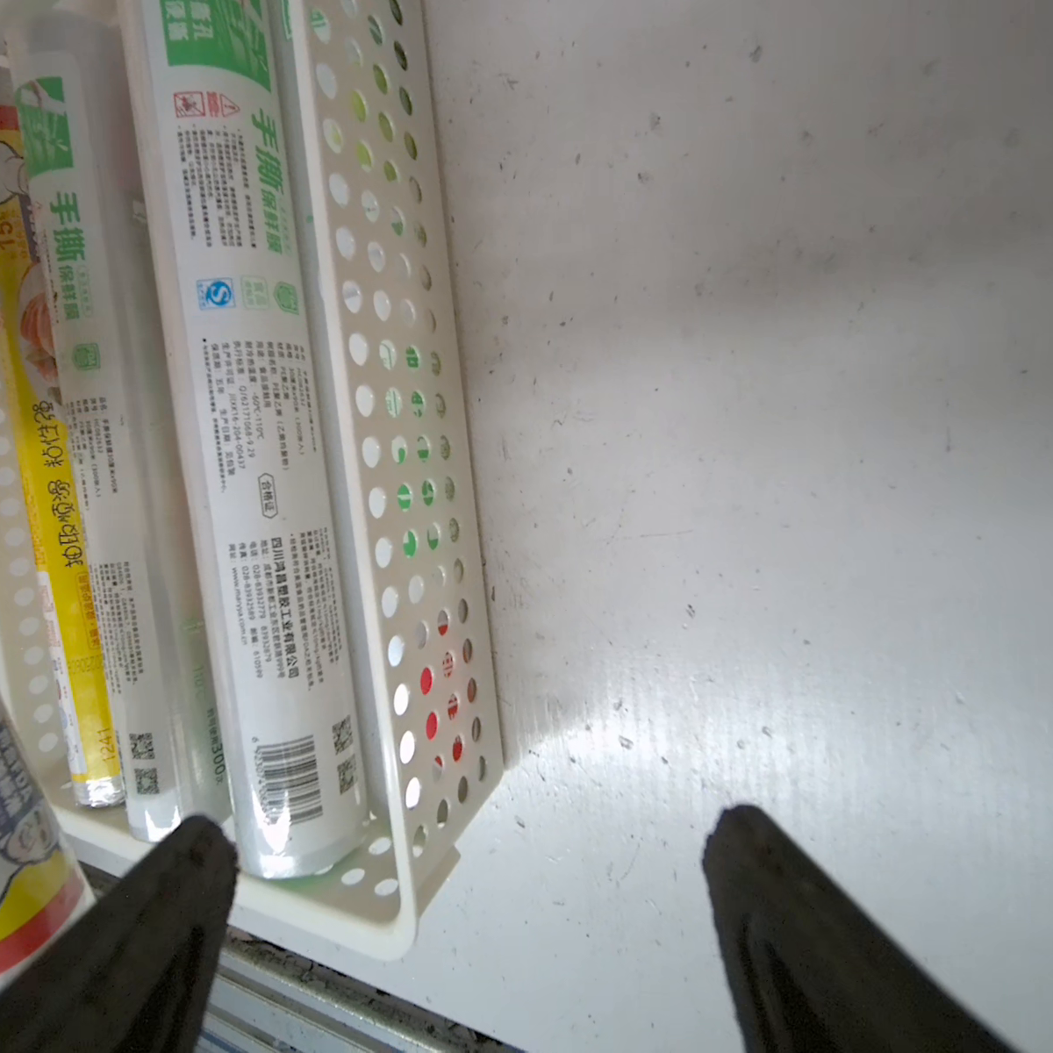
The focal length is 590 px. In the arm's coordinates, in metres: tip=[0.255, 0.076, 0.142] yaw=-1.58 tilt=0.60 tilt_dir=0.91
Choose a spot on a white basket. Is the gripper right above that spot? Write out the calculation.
White basket: pixel (360, 905)
Where the gripper would land: (634, 630)
Error right in the picture: about -0.069 m
Error up in the picture: about -0.079 m
Picture right, in the arm's axes = (cos(yaw), sin(yaw)) = (cos(-1.58), sin(-1.58)) = (-0.009, -1.000)
Picture up, in the arm's axes = (-sin(yaw), cos(yaw)) = (1.000, -0.009)
Move = error right * picture right + error up * picture up = -0.069 * (-0.009, -1.000) + (-0.079) * (1.000, -0.009) = (-0.078, 0.070) m
New position = tip + move = (0.255, 0.076) + (-0.078, 0.070) = (0.177, 0.146) m
Distance to move = sqrt((-0.078)^2 + 0.070^2) = 0.105 m
Lined up (within 0.02 m)? 0.105 >= 0.02, so no
